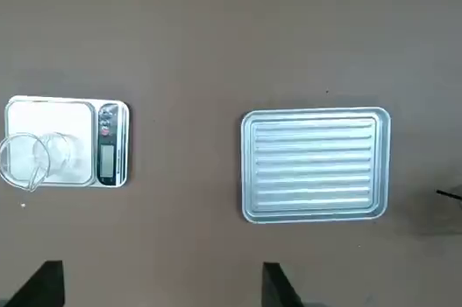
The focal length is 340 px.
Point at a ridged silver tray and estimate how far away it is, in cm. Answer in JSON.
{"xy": [316, 163], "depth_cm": 59.6}
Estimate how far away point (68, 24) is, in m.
0.57
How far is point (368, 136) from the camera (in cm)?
58.9
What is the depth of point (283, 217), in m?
0.60
